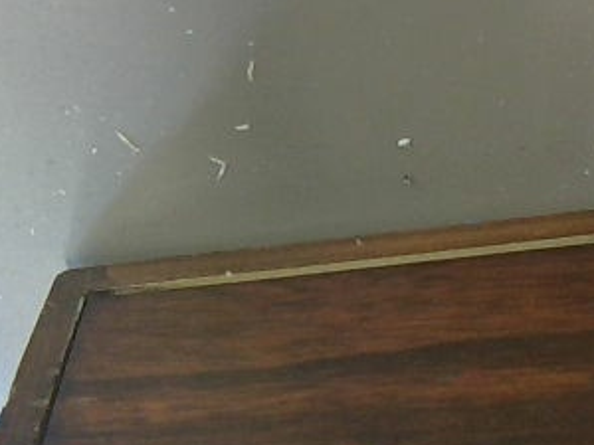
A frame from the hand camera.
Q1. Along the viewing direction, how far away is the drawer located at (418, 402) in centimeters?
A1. Approximately 22.9cm.

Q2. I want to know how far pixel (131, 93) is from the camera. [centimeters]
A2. I'd estimate 26.1cm.

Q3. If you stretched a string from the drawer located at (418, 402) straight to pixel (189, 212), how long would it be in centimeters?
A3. Straight line: 9.6cm.

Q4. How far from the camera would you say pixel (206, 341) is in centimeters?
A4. 26.0cm from the camera.

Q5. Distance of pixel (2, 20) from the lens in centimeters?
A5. It's 25.1cm away.

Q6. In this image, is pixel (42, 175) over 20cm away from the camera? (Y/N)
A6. Y

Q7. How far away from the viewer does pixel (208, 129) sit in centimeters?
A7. Depth: 26.6cm.

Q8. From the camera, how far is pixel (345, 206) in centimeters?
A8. Roughly 28.0cm.

